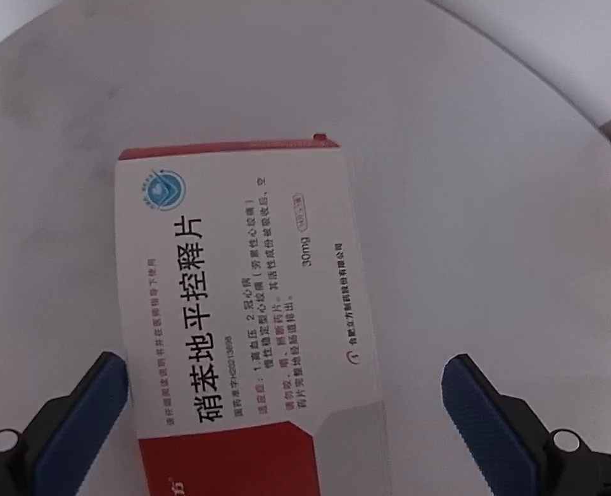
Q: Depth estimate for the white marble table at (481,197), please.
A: About 18.6 cm.
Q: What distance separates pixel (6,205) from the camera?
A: About 13.2 cm.
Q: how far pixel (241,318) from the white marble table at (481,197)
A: About 14.0 cm.
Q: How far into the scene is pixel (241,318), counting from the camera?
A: About 11.6 cm.
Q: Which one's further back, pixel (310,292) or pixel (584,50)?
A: Pixel (584,50).
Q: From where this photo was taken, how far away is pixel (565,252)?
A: About 19.1 cm.
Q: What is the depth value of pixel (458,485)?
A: About 13.6 cm.
